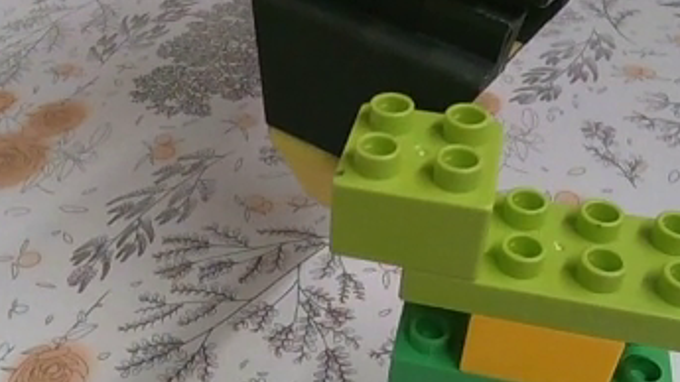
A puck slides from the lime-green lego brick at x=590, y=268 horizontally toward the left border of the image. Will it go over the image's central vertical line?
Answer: yes
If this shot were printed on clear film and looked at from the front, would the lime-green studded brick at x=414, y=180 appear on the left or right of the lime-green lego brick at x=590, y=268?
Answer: left
